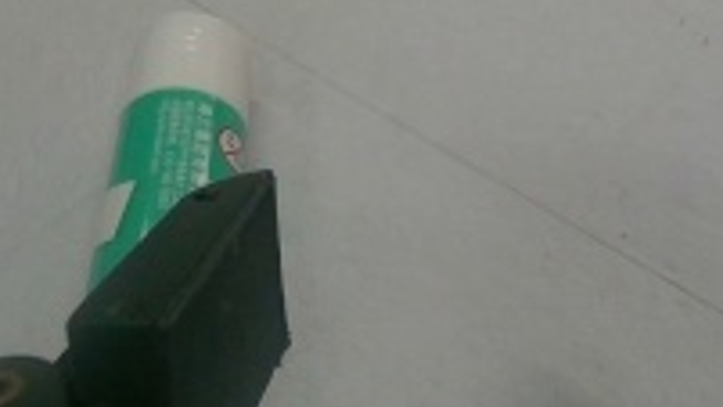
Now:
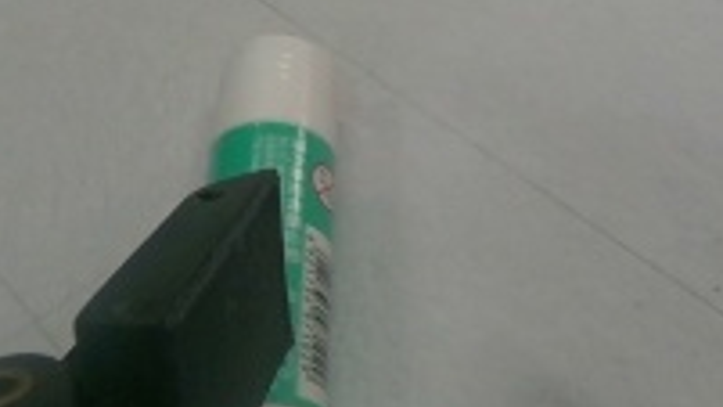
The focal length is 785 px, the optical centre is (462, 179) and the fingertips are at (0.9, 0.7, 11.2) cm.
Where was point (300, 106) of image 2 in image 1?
[209, 76]
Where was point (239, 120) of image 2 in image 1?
[146, 90]
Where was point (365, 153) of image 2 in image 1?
[281, 128]
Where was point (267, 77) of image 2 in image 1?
[175, 50]
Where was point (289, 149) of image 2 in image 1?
[195, 113]
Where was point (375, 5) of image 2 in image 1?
out of view
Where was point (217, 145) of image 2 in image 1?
[126, 116]
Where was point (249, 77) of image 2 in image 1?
[157, 51]
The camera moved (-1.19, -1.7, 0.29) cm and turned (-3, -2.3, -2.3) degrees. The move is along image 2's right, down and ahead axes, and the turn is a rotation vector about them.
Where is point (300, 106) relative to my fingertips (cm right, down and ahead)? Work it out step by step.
Match in image 1: (209, 76)
Lens distortion: small
Without the rotation = (209, 76) rotated by (3, 2.3, 2.3) degrees = (246, 26)
Disparity in y = 26 − 106 = -80 px
Pixels from centre = 26 − 179 = -153 px
Depth = (focal length × move down − pixels from centre × move ahead) ÷ disparity = (785 × (-1.7) − (-153) × 0.29) ÷ (-80) = (-1334.5 − (-44.37)) ÷ (-80) = -1290.13 ÷ (-80) = 16.1 cm
Right of the camera = (x − centre x) × depth ÷ focal length = (300 − 462) × 16.1 ÷ 785 = -3.3 cm
Down from the camera = (y − centre y) × depth ÷ focal length = (106 − 179) × 16.1 ÷ 785 = -1.5 cm
From the fingertips = (right, down, depth) − fingertips = (-3.3, -1.5, 16.1) − (0.9, 0.7, 11.2) = (-4.2, -2.2, 4.9) cm
Is that point where the fingertips would close? no
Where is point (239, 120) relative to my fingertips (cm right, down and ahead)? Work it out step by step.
Match in image 1: (146, 90)
Lens distortion: small
Without the rotation = (146, 90) rotated by (3, 2.3, 2.3) degrees = (184, 38)
Disparity in y = 38 − 120 = -82 px
Pixels from centre = 38 − 179 = -141 px
Depth = (focal length × move down − pixels from centre × move ahead) ÷ disparity = (785 × (-1.7) − (-141) × 0.29) ÷ (-82) = (-1334.5 − (-40.89)) ÷ (-82) = -1293.61 ÷ (-82) = 15.8 cm
Right of the camera = (x − centre x) × depth ÷ focal length = (239 − 462) × 15.8 ÷ 785 = -4.5 cm
Down from the camera = (y − centre y) × depth ÷ focal length = (120 − 179) × 15.8 ÷ 785 = -1.2 cm
From the fingertips = (right, down, depth) − fingertips = (-4.5, -1.2, 15.8) − (0.9, 0.7, 11.2) = (-5.4, -1.9, 4.6) cm
Is that point where the fingertips would close? no
